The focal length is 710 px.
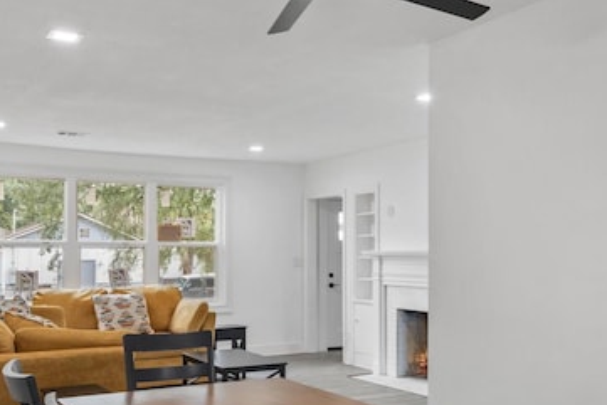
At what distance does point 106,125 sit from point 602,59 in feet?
15.3

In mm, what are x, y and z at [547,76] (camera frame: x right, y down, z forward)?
(1126, -581, 3271)

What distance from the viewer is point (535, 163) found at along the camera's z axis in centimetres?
329

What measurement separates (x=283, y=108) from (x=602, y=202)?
327cm

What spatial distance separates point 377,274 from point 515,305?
4.31 meters

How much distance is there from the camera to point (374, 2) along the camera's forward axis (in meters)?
3.40

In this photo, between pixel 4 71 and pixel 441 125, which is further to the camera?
pixel 4 71

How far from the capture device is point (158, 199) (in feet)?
28.1

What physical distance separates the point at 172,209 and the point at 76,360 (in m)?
4.51

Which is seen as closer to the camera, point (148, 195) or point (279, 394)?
point (279, 394)

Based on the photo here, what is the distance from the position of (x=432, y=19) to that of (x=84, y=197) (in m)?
5.59

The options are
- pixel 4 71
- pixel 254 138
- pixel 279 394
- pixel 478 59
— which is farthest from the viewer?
pixel 254 138

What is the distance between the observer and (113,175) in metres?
8.28

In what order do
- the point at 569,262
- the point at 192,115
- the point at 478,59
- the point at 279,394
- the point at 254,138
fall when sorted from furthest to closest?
1. the point at 254,138
2. the point at 192,115
3. the point at 478,59
4. the point at 569,262
5. the point at 279,394

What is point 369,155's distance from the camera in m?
7.95

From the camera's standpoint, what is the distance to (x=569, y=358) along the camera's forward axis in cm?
305

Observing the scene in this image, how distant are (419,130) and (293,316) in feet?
11.4

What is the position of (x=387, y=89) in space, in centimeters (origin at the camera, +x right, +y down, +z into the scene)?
(60, -80, 511)

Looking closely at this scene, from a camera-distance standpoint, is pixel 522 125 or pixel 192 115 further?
pixel 192 115

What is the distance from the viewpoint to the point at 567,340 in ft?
10.1

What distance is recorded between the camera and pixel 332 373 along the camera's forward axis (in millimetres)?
7419

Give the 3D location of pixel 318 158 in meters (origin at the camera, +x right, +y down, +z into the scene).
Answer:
(0.19, -0.53, 8.76)

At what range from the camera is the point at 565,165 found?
3.14 metres
